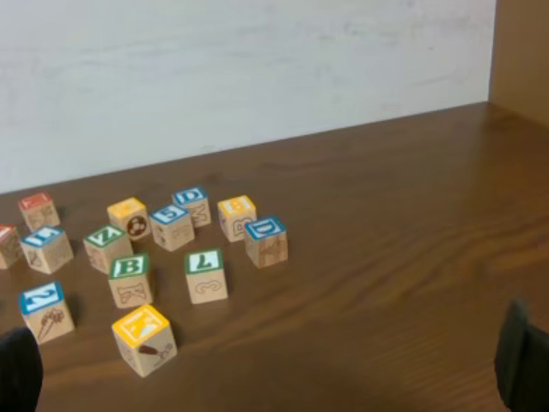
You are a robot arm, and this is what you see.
If every pixel's x is replaced by image width minus x, does the pale block located at (142, 331) then sit to the left or right of the blue-edged cube located at (48, 321)?
Answer:
left
If the pale block located at (142, 331) were nudged slightly to the left from the camera's view, would the pale block located at (142, 331) and the blue-edged cube located at (48, 321) end up further apart or closer together?
Answer:
closer together
